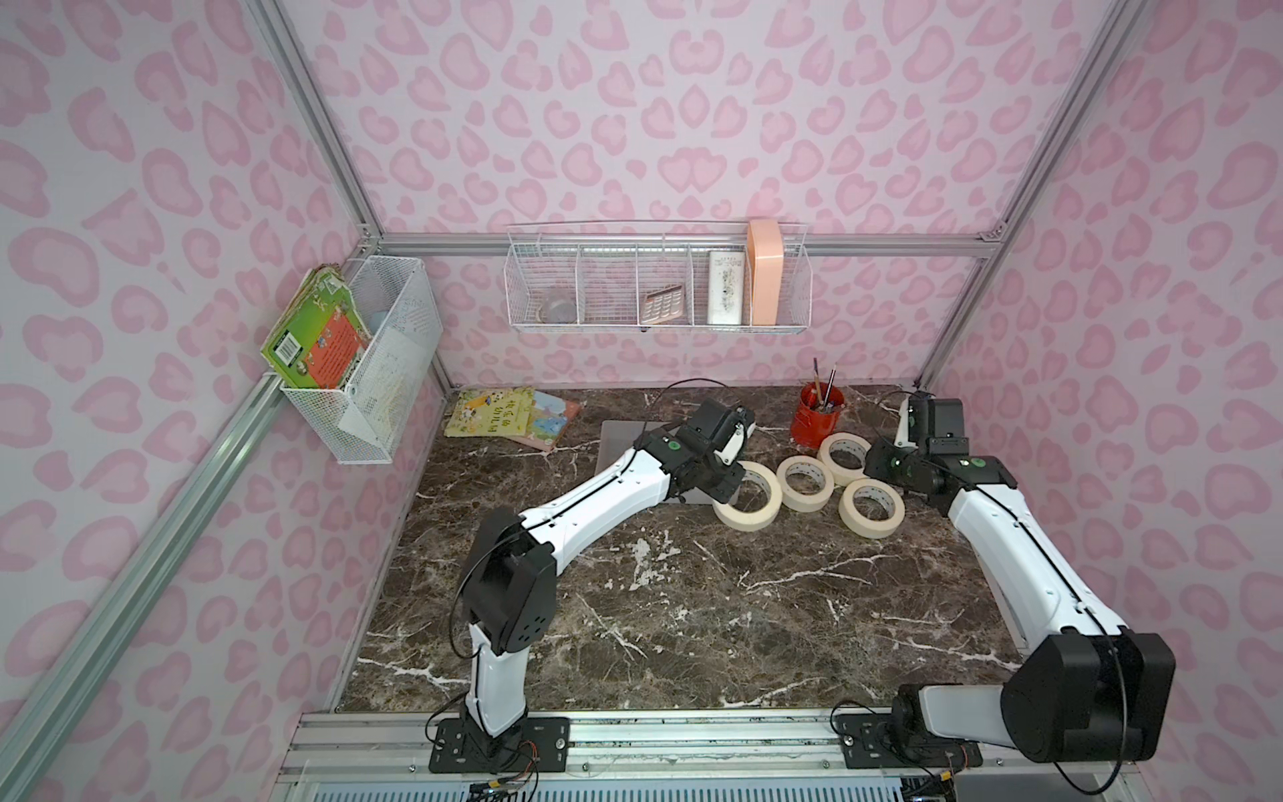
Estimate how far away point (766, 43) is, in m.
0.755
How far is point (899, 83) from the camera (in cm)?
79.1
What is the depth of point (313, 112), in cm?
78.0
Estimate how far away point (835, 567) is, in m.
0.935
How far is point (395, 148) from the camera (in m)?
0.851
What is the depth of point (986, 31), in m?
0.740
